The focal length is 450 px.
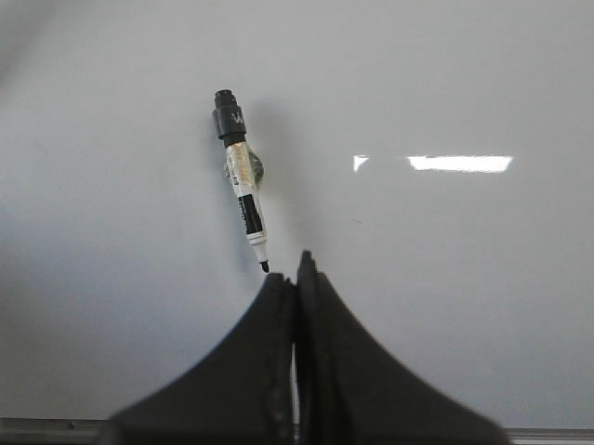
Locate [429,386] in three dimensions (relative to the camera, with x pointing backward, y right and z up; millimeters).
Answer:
(-71, 20, -25)

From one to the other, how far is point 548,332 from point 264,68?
11.67 inches

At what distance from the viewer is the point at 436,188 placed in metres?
0.351

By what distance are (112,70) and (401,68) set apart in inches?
8.95

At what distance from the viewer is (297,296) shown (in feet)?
0.393

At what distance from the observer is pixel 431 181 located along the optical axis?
1.151 ft

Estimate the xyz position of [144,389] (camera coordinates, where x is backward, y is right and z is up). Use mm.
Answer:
(-369, -120, -132)

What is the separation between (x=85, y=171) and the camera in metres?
0.364

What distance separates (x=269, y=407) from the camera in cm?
6.2

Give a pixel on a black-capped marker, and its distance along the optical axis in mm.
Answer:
(242, 190), 332 mm

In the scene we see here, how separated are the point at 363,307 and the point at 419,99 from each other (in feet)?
0.546

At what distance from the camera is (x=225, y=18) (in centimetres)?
35.5

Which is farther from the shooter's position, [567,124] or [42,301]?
[42,301]

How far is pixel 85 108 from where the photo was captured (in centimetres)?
36.2

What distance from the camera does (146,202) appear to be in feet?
1.192

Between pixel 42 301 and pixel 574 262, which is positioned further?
pixel 42 301

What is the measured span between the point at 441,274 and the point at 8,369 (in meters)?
0.351
